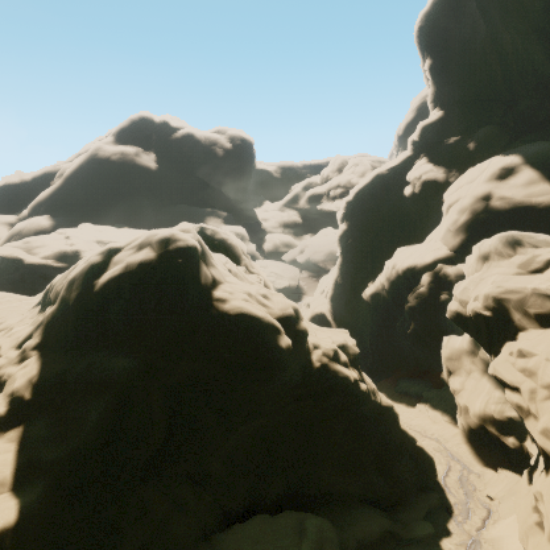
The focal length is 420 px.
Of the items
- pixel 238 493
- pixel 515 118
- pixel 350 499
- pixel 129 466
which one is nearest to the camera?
pixel 129 466

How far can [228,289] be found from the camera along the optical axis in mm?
12606

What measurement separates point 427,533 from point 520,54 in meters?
39.1

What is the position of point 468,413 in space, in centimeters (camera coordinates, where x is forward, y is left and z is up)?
(2337, -1032, -730)

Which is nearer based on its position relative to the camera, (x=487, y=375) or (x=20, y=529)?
(x=20, y=529)

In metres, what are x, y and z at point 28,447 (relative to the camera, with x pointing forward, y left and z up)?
(10.18, 5.85, -4.05)

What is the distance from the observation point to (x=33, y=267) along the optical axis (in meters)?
46.4

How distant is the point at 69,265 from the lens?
47607mm

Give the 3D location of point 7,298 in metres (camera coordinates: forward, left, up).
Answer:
(23.04, 14.75, -1.24)

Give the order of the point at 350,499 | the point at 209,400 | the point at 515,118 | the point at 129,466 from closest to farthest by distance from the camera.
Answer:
the point at 129,466 → the point at 209,400 → the point at 350,499 → the point at 515,118

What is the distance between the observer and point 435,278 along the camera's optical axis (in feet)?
101

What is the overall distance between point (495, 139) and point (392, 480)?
1197 inches

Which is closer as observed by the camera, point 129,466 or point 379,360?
point 129,466

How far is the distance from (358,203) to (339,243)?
460cm

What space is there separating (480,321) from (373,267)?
2249 cm

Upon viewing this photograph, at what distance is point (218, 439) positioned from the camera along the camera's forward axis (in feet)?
44.8

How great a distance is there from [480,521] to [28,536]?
17016 millimetres

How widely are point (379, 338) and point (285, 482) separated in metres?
23.5

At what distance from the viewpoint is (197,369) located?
1248cm

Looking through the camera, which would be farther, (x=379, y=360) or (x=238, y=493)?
(x=379, y=360)

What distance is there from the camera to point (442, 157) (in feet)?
128

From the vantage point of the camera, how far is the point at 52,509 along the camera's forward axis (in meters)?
9.38

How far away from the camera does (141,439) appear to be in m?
11.8
